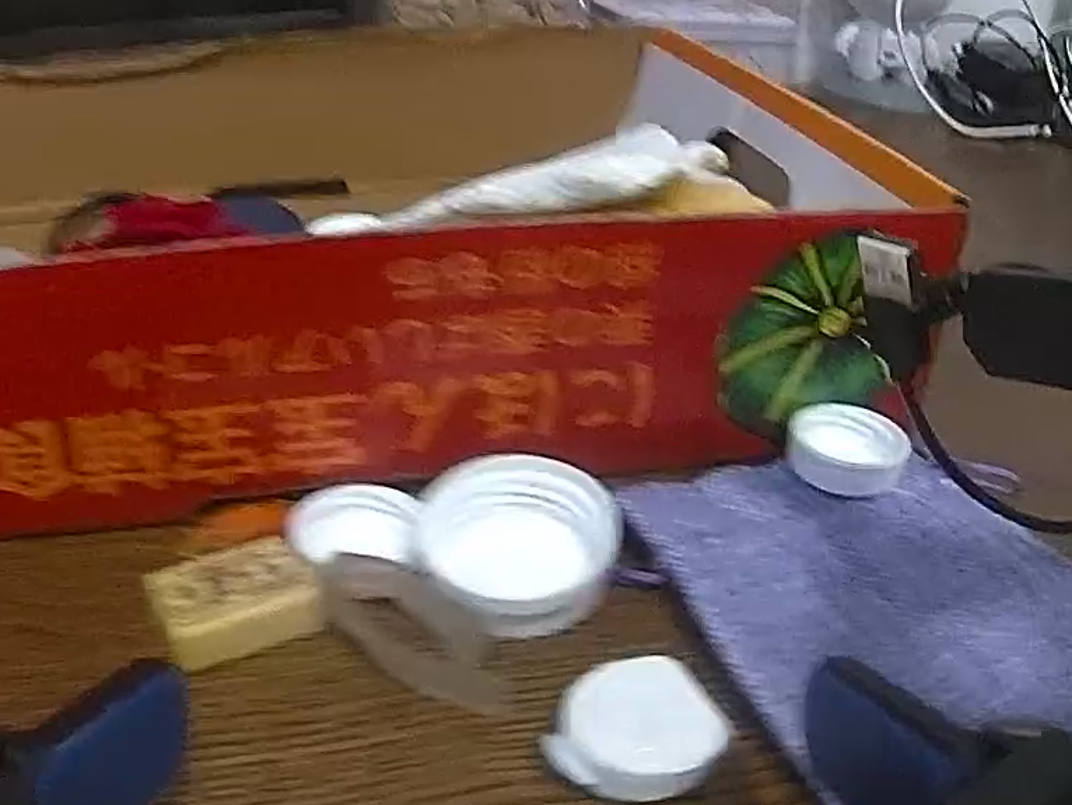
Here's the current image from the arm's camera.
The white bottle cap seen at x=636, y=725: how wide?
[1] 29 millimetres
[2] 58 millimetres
[1]
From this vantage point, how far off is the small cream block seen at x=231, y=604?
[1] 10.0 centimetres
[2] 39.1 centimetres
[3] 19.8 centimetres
[3]
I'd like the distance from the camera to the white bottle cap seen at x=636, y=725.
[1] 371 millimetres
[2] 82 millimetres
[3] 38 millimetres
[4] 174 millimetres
[4]
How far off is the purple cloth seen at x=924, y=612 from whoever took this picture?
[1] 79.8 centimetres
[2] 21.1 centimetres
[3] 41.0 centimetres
[2]
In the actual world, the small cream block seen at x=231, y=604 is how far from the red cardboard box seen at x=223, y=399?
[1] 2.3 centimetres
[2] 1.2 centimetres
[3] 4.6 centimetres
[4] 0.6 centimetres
[3]
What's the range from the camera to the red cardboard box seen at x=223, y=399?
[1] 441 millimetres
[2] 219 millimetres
[2]
